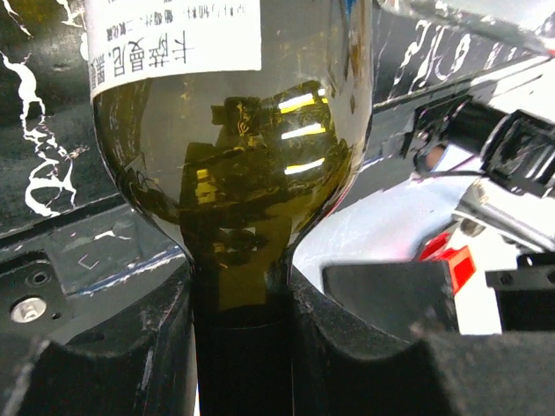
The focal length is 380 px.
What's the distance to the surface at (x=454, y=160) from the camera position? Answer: 0.632 m.
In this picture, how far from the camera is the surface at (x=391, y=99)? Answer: 0.405 m, roughly.
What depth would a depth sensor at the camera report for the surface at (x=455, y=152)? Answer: I'd say 0.613 m.
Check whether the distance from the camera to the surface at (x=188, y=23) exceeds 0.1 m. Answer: No.
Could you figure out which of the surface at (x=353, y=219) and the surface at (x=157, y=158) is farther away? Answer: I think the surface at (x=353, y=219).
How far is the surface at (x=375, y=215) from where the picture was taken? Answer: Looks like 0.554 m.
